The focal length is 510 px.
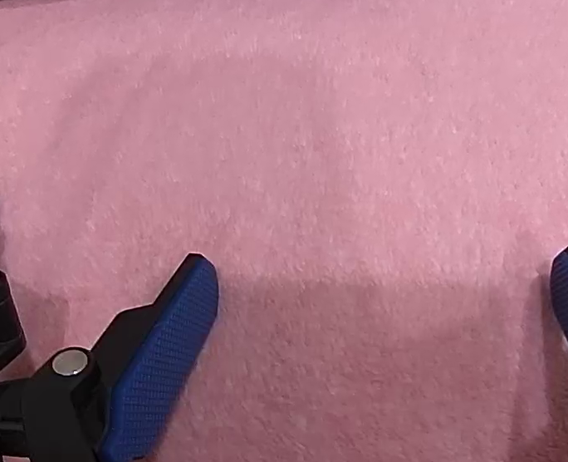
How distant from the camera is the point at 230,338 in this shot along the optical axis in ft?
0.41

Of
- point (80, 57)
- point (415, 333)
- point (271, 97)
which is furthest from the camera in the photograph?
point (80, 57)

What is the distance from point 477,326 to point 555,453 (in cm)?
3.8

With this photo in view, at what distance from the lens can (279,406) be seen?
116mm

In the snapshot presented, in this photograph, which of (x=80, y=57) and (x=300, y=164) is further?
(x=80, y=57)

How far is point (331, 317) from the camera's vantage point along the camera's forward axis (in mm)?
125

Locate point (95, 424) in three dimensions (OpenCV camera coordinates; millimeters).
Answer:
(-31, 33, 76)

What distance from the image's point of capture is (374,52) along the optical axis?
16.5 cm

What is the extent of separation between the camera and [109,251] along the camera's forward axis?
0.467 feet

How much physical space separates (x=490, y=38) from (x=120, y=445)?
0.17 meters

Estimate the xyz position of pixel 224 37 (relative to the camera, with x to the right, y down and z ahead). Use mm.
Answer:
(-23, -69, 178)

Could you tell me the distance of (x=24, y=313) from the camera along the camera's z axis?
5.37 inches

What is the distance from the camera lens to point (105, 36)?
0.623ft

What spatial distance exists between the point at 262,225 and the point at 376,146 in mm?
40

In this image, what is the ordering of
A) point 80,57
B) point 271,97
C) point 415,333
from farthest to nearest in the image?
point 80,57 > point 271,97 > point 415,333

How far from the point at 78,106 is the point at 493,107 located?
0.470 ft

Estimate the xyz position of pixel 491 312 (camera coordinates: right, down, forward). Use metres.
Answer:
(0.049, 0.022, 0.118)

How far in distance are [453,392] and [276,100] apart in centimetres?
10.2

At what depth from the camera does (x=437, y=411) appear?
11.0cm

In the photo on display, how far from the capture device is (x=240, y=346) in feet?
0.41

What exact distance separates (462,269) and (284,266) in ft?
0.15

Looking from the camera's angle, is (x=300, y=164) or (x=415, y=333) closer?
(x=415, y=333)

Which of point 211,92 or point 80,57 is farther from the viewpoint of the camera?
point 80,57
